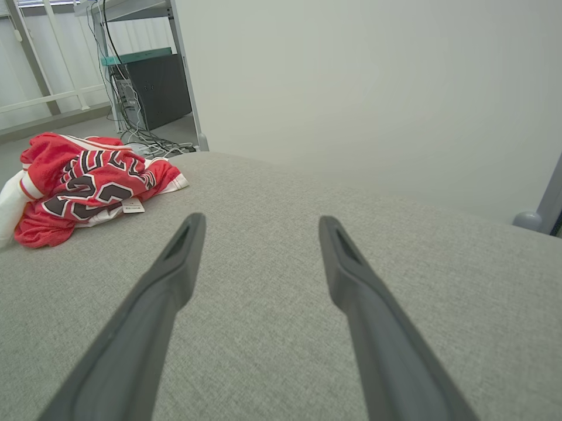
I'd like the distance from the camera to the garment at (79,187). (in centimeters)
30.6 centimeters.

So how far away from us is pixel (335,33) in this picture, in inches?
23.2 inches.

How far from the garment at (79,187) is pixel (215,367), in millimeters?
257 millimeters.

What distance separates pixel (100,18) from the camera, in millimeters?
1655 millimeters.

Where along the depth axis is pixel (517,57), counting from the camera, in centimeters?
43.1 centimeters.

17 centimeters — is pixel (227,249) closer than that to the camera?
No.

